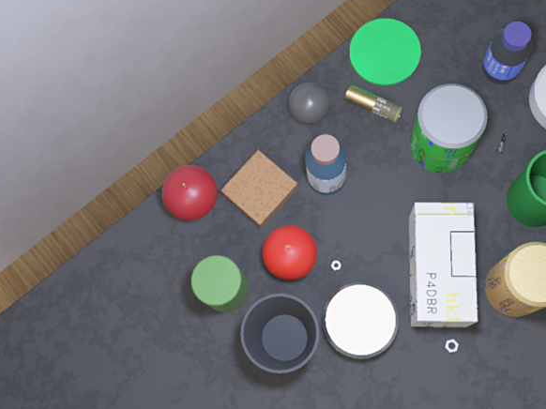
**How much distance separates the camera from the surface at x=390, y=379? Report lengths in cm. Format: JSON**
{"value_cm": 91.6}

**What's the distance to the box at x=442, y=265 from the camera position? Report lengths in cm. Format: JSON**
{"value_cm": 86.1}

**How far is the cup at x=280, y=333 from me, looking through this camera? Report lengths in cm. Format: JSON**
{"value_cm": 93.3}

